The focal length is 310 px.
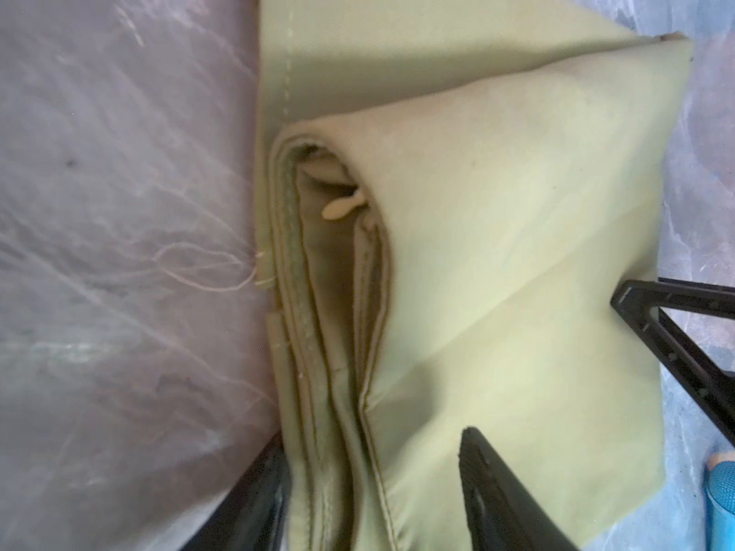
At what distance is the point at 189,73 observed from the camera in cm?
7.3

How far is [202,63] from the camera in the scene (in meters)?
0.074

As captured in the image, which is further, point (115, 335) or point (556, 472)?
point (556, 472)

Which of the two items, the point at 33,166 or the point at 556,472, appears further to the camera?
the point at 556,472

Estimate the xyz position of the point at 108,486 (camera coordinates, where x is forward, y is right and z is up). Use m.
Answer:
(0.079, -0.063, -0.048)

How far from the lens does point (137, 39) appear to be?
69 mm

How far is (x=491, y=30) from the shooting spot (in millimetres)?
98

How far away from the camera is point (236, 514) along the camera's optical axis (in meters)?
0.063

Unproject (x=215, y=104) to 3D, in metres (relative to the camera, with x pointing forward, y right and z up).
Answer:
(0.076, -0.037, 0.039)

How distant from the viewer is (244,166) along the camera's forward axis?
8.1cm

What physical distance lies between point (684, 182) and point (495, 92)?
0.725 ft

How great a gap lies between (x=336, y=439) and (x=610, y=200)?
0.457 ft

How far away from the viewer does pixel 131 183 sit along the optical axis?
0.072 metres

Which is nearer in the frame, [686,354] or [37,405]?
[37,405]

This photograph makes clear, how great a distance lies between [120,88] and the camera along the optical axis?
0.069 metres

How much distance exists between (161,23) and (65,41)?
1.8cm

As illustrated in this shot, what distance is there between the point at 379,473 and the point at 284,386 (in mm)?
39

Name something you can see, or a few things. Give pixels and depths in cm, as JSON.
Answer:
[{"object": "skirt", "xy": [496, 238], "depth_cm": 8.5}]
